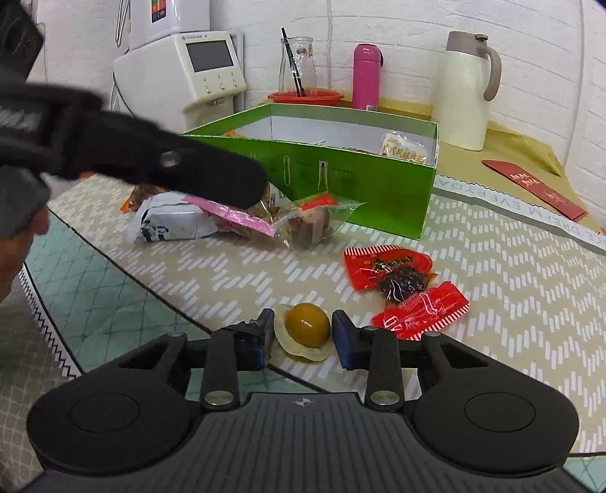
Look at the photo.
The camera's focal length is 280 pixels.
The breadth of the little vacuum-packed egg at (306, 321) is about 0.9 in.
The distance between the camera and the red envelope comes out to 16.1 in.
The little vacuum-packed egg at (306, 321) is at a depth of 5.7 in.
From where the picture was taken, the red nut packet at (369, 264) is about 8.0 in away.
